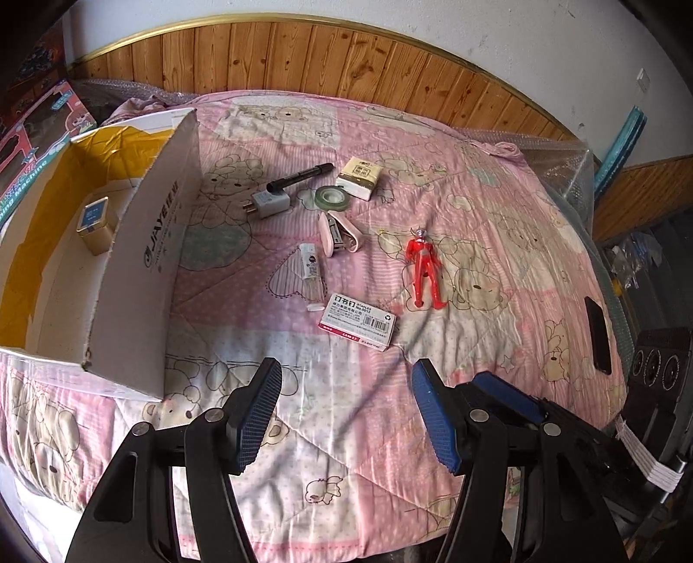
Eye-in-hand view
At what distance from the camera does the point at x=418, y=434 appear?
Close to 22.6 centimetres.

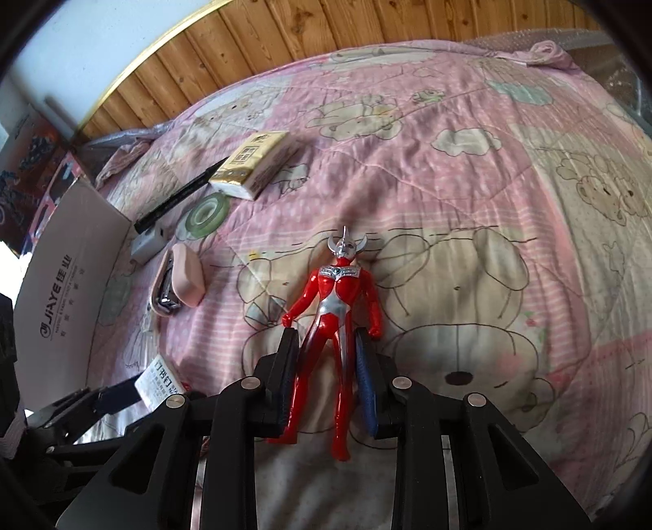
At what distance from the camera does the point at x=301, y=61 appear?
Close to 36.2 centimetres.

